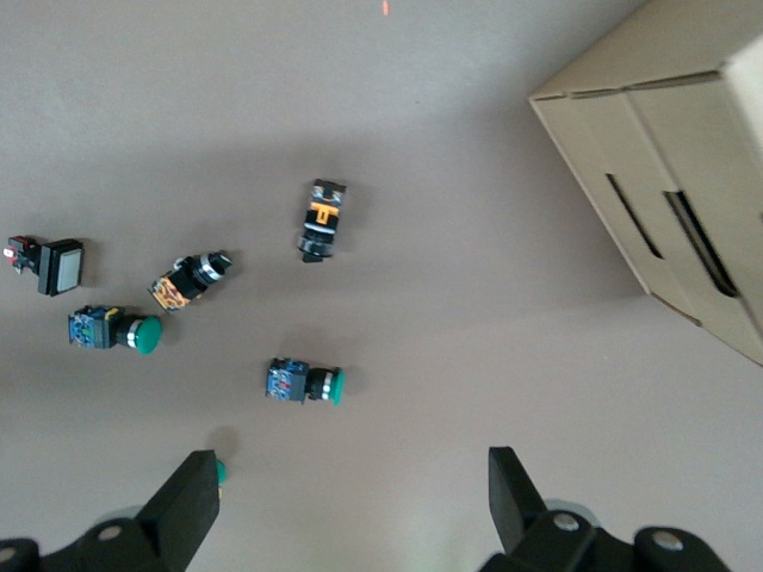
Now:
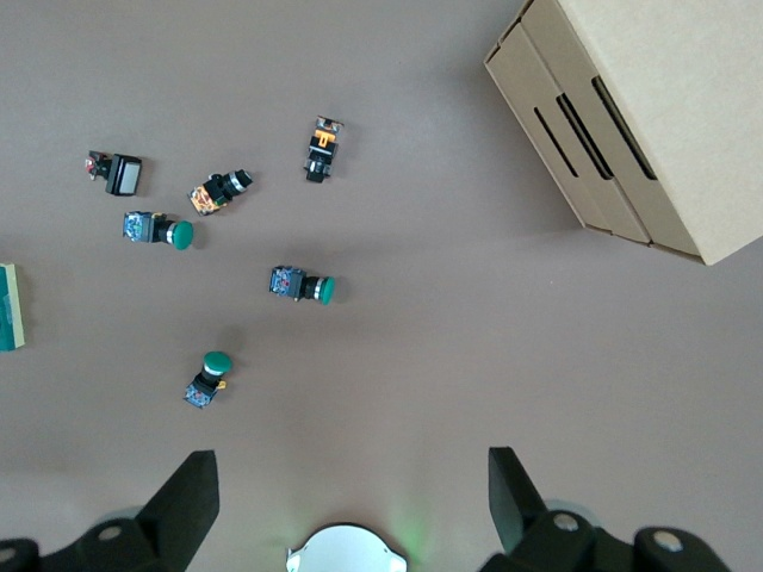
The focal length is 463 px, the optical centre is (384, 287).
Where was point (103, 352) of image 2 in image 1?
[65, 466]
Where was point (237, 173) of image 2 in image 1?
[211, 257]
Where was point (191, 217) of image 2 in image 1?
[156, 310]
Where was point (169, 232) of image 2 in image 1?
[131, 335]
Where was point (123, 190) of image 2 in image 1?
[62, 287]
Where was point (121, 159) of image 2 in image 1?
[52, 250]
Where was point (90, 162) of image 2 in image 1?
[11, 253]
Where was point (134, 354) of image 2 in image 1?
[104, 465]
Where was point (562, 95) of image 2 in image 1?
[676, 193]
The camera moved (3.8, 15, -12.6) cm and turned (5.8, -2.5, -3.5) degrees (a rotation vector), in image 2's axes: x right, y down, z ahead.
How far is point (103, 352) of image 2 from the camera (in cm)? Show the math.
Same point in image 1: (65, 466)
Lens distortion: small
Without the rotation = (65, 466) rotated by (-5.8, 2.5, 3.5) degrees = (69, 496)
Disparity in y = 496 - 352 = 144 px
Pixels from centre = 496 - 287 = 209 px
Depth = (focal length * move down - pixels from centre * move ahead) / disparity = (463 * 15 - 209 * (-12.6)) / 144 = (6945 - (-2633.4)) / 144 = 9578.4 / 144 = 66.5 cm
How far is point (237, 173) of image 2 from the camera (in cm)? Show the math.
Same point in image 1: (211, 257)
Lens distortion: small
Without the rotation = (211, 257) rotated by (-5.8, 2.5, 3.5) degrees = (235, 294)
Disparity in y = 294 - 173 = 121 px
Pixels from centre = 294 - 287 = 7 px
Depth = (focal length * move down - pixels from centre * move ahead) / disparity = (463 * 15 - 7 * (-12.6)) / 121 = (6945 - (-88.2)) / 121 = 7033.2 / 121 = 58.1 cm
